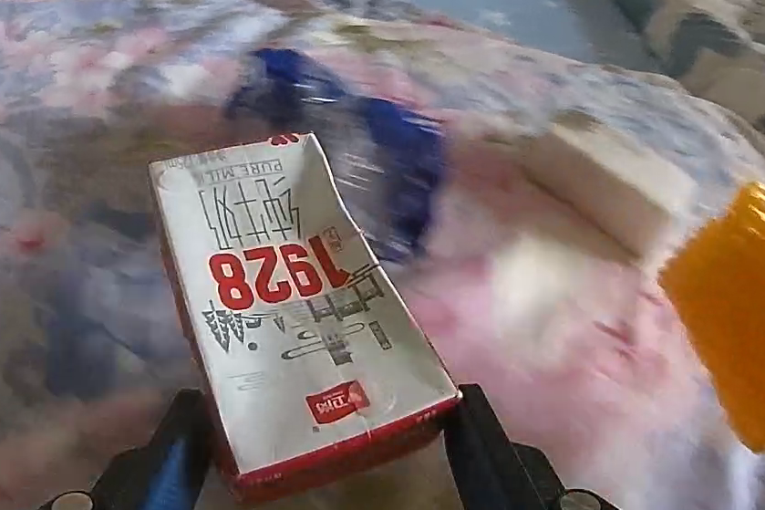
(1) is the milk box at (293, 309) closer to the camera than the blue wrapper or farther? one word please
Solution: closer
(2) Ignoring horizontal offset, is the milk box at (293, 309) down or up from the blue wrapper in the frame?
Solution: down
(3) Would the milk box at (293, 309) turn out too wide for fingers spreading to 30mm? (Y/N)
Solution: Y
